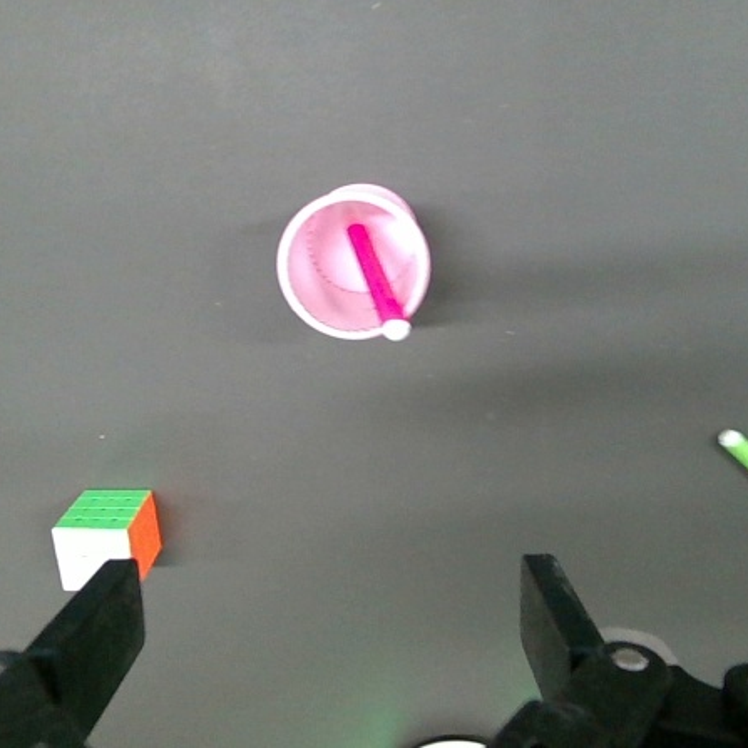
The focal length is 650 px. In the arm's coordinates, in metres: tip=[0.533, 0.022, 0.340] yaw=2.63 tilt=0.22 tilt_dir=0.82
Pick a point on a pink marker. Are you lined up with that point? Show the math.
Pink marker: at (390, 312)
Where the gripper would land: (378, 332)
Offset right in the image: about 0.008 m
Offset up in the image: about 0.015 m
Image right, in the arm's axes = (cos(yaw), sin(yaw)) = (cos(2.63), sin(2.63)) = (-0.872, 0.490)
Image up, in the arm's axes = (-sin(yaw), cos(yaw)) = (-0.490, -0.872)
Move = offset right * image right + offset up * image up = 0.008 * (-0.872, 0.490) + 0.015 * (-0.490, -0.872) = (-0.014, -0.009) m
New position = tip + move = (0.533, 0.022) + (-0.014, -0.009) = (0.519, 0.013) m
Length of the move = sqrt((-0.014)^2 + (-0.009)^2) = 0.017 m
Lined up (within 0.02 m)? 0.017 < 0.02, so yes
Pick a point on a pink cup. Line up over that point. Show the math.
Pink cup: at (327, 271)
Where the gripper would land: (378, 332)
Offset right in the image: about -0.042 m
Offset up in the image: about 0.022 m
Image right, in the arm's axes = (cos(yaw), sin(yaw)) = (cos(2.63), sin(2.63)) = (-0.872, 0.490)
Image up, in the arm's axes = (-sin(yaw), cos(yaw)) = (-0.490, -0.872)
Move = offset right * image right + offset up * image up = -0.042 * (-0.872, 0.490) + 0.022 * (-0.490, -0.872) = (0.026, -0.040) m
New position = tip + move = (0.533, 0.022) + (0.026, -0.040) = (0.559, -0.018) m
Length of the move = sqrt(0.026^2 + (-0.040)^2) = 0.048 m
Lined up before moving (within 0.02 m)? 0.048 >= 0.02, so no
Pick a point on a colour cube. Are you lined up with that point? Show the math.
Colour cube: at (111, 522)
Where the gripper would land: (378, 332)
Offset right in the image: about -0.219 m
Offset up in the image: about -0.170 m
Image right, in the arm's axes = (cos(yaw), sin(yaw)) = (cos(2.63), sin(2.63)) = (-0.872, 0.490)
Image up, in the arm's axes = (-sin(yaw), cos(yaw)) = (-0.490, -0.872)
Move = offset right * image right + offset up * image up = -0.219 * (-0.872, 0.490) + (-0.170) * (-0.490, -0.872) = (0.274, 0.041) m
New position = tip + move = (0.533, 0.022) + (0.274, 0.041) = (0.807, 0.063) m
Length of the move = sqrt(0.274^2 + 0.041^2) = 0.277 m
Lined up (within 0.02 m)? 0.277 >= 0.02, so no
